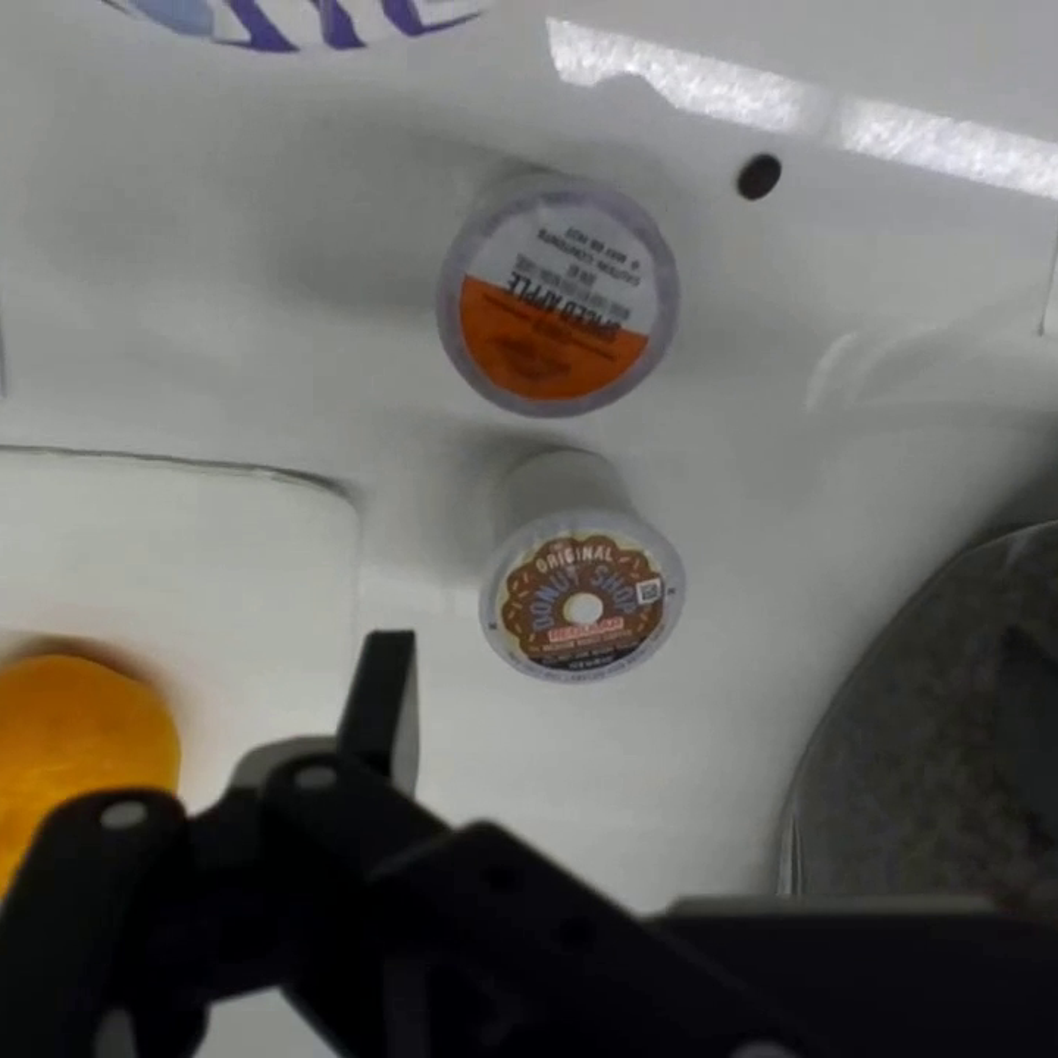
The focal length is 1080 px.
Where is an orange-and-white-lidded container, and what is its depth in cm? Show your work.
Position in the image: (556, 299)
Opposite edges: (529, 414), (591, 181)
Size in pixels = sqrt((591 - 529)^2 + (414 - 181)^2) = 241 px
Actual size: about 5.0 cm
Distance from the camera = focal length * actual size / size in pixels = 1080 * 5.0 / 241 = 22.4 cm
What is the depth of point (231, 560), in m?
0.295
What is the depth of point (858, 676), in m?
0.329
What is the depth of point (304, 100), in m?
0.238
